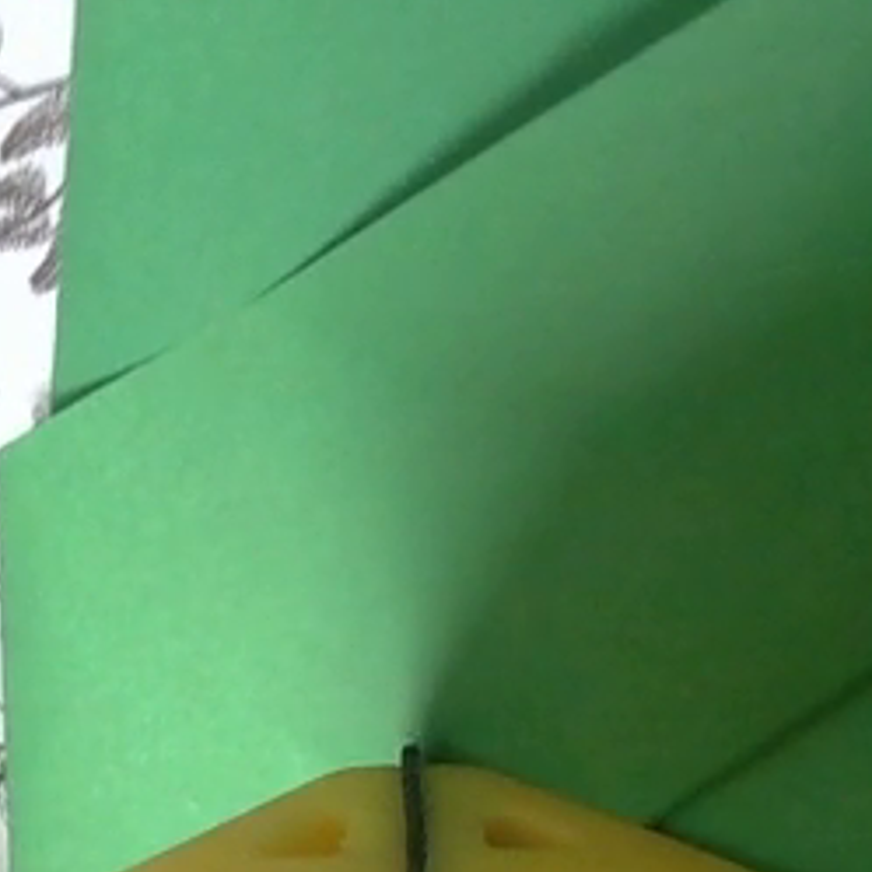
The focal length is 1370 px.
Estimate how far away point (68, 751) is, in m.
0.126
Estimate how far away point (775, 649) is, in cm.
6.9
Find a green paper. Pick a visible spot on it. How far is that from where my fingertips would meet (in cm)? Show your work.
Where the fingertips would meet: pixel (419, 831), depth ≈ 9.3 cm
Green paper: pixel (779, 344), depth ≈ 6.4 cm
Ahead = object depth - fingertip depth = 6.4 - 9.3 = -2.9 cm
Right of the fingertips ≈ 1.7 cm
Down from the fingertips ≈ -3.4 cm
Distance = √(ahead² + right² + down²) = √((-2.9)² + 1.7² + (-3.4)²) = 4.8 cm
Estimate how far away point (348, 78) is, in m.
0.079
